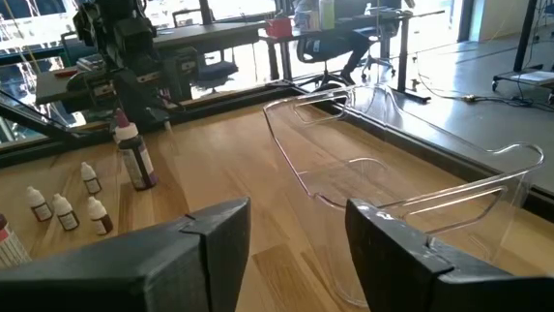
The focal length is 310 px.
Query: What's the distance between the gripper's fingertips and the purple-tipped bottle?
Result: Roughly 38.5 centimeters.
